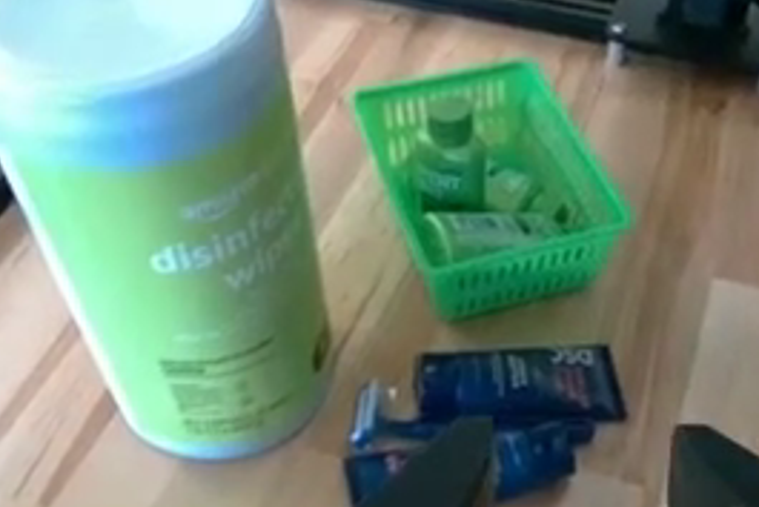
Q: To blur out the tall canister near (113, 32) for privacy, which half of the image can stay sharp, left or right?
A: Right.
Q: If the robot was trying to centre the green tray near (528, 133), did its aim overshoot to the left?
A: Yes.
